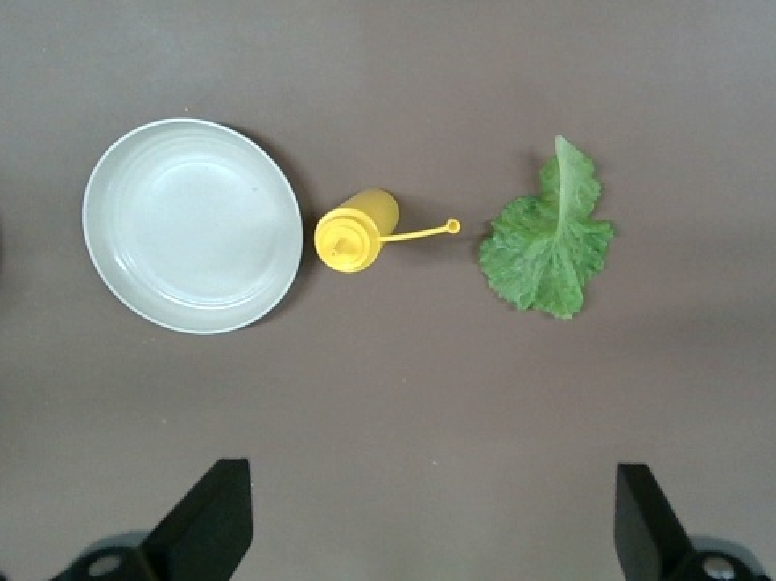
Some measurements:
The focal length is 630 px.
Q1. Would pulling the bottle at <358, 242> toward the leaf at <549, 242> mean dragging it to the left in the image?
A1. no

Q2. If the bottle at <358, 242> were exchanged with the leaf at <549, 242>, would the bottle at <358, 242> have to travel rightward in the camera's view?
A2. yes

